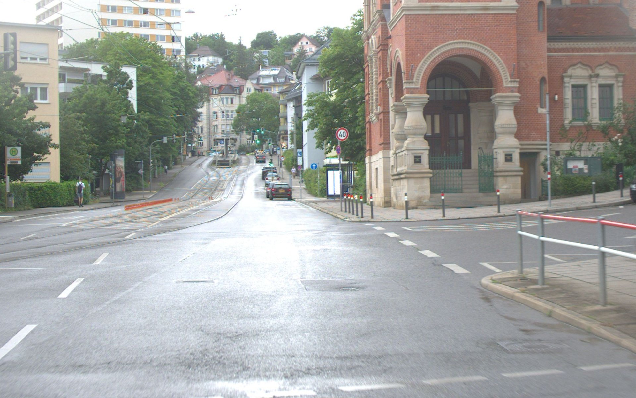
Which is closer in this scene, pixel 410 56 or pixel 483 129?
pixel 410 56

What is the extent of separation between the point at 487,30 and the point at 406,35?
3.92m

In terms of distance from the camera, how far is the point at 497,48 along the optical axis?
45.0 meters

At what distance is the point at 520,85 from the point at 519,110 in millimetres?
1016

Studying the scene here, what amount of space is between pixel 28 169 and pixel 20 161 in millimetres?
1082

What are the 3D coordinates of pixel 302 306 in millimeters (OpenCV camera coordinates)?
(-156, 1345, 13819)

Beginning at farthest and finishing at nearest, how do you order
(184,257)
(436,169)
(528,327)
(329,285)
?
1. (436,169)
2. (184,257)
3. (329,285)
4. (528,327)

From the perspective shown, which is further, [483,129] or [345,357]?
[483,129]

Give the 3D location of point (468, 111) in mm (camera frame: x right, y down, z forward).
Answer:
(6622, -3592, 49234)

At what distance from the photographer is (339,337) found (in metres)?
11.0

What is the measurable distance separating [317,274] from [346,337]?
7.01 meters

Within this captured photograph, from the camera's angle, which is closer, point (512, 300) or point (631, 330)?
point (631, 330)

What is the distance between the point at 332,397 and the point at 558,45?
43.2m

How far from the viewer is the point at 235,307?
1365 centimetres

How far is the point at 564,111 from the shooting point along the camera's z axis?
49.3 meters

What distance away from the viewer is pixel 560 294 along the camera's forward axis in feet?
45.7

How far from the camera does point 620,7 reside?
173ft

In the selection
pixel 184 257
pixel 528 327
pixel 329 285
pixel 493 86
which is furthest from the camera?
pixel 493 86

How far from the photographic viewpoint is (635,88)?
49.4 meters

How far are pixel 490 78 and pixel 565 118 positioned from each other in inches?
151

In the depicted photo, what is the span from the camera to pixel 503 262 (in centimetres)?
1955

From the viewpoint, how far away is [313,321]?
12.1m

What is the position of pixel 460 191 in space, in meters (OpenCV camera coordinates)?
(5.78, -0.15, 45.18)
